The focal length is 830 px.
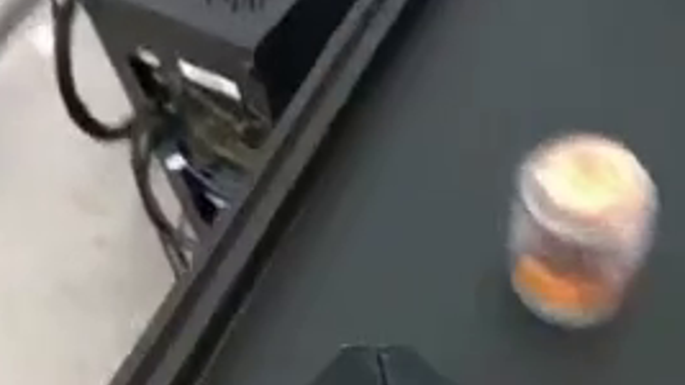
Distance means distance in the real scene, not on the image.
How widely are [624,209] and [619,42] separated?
129mm

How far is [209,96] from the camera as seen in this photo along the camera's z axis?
0.865 m

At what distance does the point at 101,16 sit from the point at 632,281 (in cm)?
71.2

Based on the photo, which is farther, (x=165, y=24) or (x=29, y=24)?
(x=29, y=24)

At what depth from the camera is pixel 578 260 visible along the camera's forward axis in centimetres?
26.6

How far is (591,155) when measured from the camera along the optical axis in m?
0.255

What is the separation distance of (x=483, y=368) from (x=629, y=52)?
155 mm

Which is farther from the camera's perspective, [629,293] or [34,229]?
[34,229]

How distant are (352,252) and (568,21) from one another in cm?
14.4

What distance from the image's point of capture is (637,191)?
9.95 inches

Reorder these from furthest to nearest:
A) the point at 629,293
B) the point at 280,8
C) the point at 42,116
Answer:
1. the point at 42,116
2. the point at 280,8
3. the point at 629,293

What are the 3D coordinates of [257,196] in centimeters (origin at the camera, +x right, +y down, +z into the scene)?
(-3.2, 0.2, 31.4)

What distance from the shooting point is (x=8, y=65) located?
162.6cm

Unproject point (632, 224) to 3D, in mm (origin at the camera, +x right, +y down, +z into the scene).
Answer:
(88, 10, 257)

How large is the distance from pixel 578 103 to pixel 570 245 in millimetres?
99

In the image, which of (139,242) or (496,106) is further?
(139,242)

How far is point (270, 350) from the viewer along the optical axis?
292 mm

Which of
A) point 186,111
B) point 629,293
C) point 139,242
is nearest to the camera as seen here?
point 629,293

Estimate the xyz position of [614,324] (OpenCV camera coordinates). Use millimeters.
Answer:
(92, 45, 286)

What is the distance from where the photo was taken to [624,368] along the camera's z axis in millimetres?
276

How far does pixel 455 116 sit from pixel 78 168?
3.994 ft

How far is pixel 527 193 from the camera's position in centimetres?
26.2

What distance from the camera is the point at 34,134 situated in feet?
4.943
